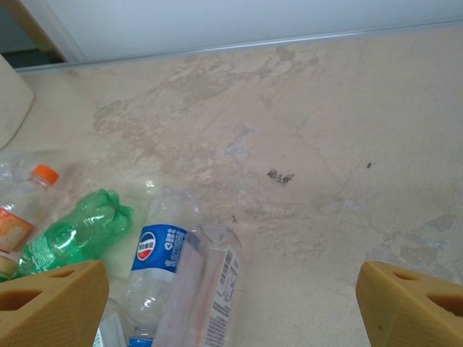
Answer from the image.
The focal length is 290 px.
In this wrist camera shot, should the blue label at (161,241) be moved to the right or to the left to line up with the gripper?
right
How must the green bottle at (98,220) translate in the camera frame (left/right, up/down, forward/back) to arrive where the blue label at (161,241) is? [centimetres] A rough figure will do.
right: 7, down: 1, back: 3
